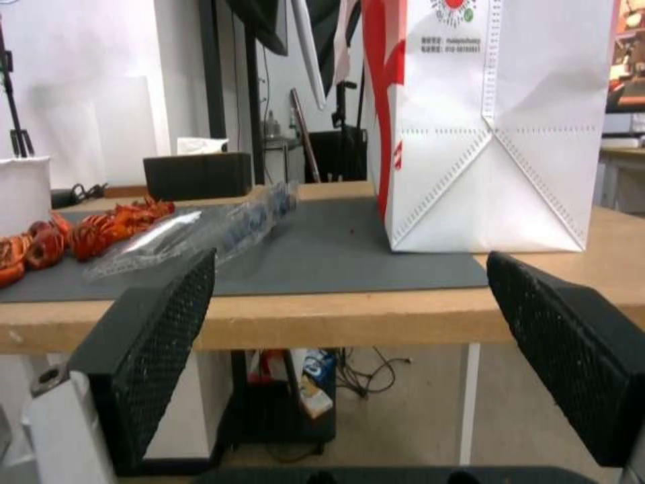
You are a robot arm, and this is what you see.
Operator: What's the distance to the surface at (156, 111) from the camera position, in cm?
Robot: 86.2 cm
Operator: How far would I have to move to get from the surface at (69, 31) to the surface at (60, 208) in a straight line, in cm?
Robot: 36.8 cm
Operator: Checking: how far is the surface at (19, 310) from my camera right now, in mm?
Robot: 285 mm
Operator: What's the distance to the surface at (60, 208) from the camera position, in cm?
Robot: 75.6 cm
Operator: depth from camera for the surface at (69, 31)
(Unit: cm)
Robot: 83.9 cm
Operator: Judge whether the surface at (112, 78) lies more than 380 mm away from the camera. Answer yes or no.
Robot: Yes
